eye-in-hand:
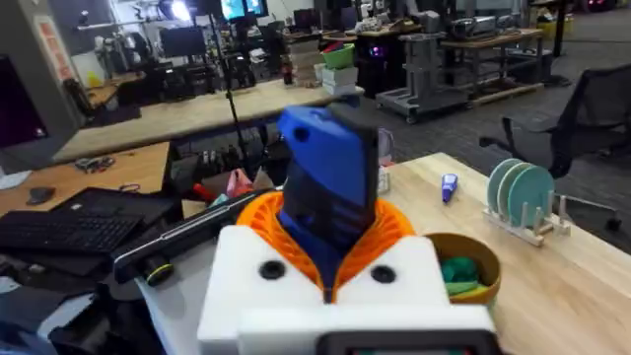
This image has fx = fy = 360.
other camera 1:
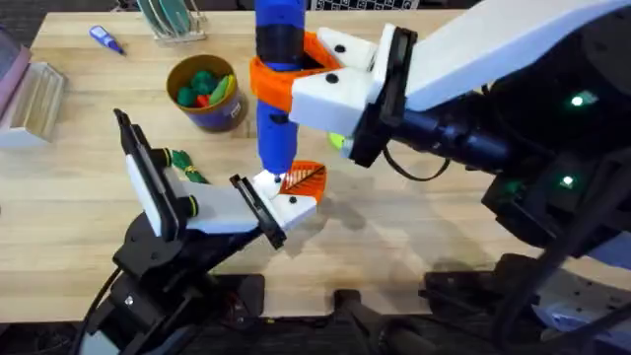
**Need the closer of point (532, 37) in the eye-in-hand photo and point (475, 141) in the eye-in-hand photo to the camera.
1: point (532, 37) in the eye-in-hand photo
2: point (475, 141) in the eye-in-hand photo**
2

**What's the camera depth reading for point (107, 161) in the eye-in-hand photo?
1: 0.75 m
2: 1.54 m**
2

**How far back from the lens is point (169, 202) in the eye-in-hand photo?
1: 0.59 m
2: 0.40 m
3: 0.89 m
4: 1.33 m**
3

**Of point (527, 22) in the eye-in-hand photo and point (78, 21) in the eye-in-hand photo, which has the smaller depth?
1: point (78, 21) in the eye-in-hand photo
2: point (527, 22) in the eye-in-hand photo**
1

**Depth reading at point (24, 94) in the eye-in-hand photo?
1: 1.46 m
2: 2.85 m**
1

